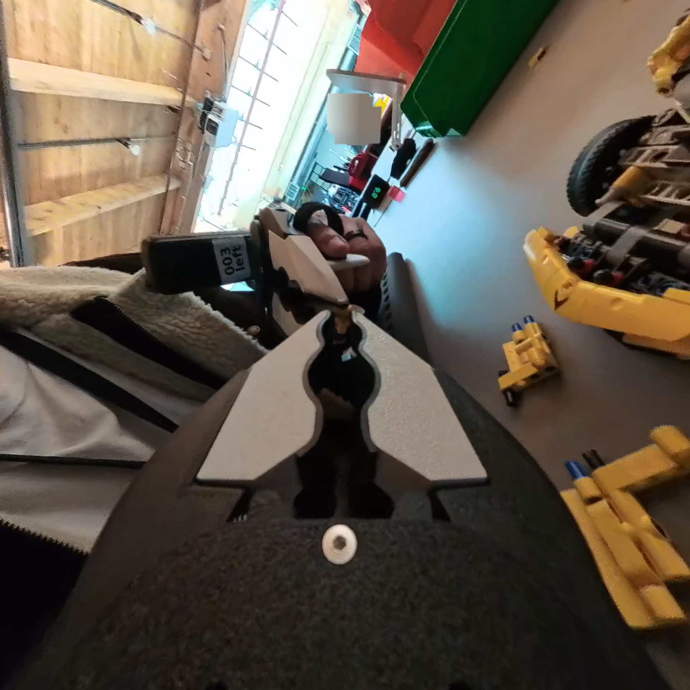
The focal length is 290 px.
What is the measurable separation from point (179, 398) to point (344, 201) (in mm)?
5348

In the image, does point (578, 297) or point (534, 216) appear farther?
point (534, 216)

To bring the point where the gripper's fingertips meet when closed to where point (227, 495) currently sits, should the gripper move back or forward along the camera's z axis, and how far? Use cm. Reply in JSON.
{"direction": "back", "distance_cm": 9.1}

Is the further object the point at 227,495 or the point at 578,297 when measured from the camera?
the point at 578,297

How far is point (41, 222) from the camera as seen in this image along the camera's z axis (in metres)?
2.91

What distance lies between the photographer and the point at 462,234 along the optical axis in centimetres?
31.0

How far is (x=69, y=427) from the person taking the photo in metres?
0.23

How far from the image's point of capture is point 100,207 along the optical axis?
3.47m

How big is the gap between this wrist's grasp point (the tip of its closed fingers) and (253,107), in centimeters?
653.1

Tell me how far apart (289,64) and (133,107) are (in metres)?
2.75

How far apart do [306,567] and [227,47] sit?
590.0cm

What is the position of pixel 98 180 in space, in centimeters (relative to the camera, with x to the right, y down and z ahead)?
(-309.2, -205.6, 362.8)

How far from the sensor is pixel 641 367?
0.12 metres

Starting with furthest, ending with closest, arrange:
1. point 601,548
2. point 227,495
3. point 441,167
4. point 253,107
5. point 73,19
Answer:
point 253,107
point 73,19
point 441,167
point 601,548
point 227,495

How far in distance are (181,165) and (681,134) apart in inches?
239.47

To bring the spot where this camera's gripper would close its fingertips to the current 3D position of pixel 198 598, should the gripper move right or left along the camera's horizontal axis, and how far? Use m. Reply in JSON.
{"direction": "left", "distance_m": 0.021}

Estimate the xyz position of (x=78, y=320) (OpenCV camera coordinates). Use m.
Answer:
(-0.243, -0.022, 0.263)

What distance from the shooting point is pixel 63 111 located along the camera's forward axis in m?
2.80

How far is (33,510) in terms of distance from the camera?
191 mm

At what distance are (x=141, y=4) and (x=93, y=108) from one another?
117.1 centimetres

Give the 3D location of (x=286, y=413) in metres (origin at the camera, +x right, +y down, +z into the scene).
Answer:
(-0.016, 0.019, 0.080)

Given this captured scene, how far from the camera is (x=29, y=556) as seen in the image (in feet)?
0.58

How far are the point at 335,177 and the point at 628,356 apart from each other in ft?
11.08

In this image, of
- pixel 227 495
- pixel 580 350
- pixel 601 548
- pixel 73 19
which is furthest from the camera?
pixel 73 19

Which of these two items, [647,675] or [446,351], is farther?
[446,351]

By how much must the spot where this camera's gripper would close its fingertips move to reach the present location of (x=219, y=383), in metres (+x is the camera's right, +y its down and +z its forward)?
(-0.125, 0.054, 0.137)

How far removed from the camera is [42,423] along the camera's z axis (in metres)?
0.23
